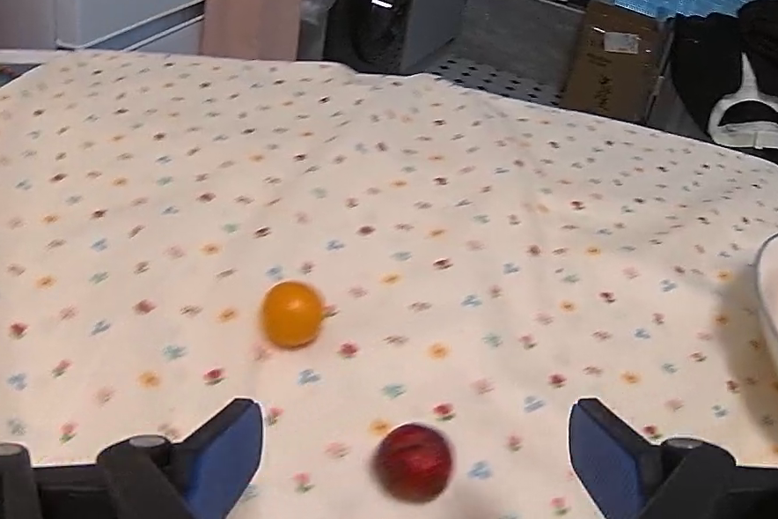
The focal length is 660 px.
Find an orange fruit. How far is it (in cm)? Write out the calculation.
Pixel: (290, 312)
Endpoints: (285, 348), (298, 282)
Size in the image = √((298 - 285)² + (348 - 282)²) = 67 px
True size ≈ 2.7 cm
Distance = focal length × true size / size in the image = 660 × 2.7 / 67 = 26.6 cm
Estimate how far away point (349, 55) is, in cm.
178.7
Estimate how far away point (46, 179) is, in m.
0.316
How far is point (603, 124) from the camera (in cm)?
52.6
